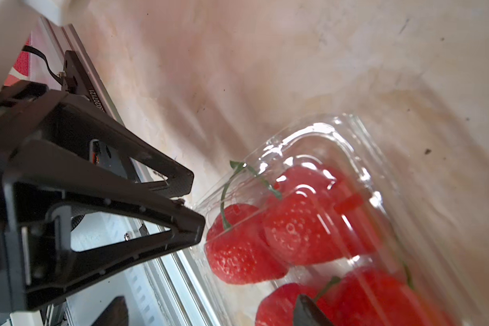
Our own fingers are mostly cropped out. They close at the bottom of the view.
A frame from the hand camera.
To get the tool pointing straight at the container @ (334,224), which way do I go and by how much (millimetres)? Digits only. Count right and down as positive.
50, -22
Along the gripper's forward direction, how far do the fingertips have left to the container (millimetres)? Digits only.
21
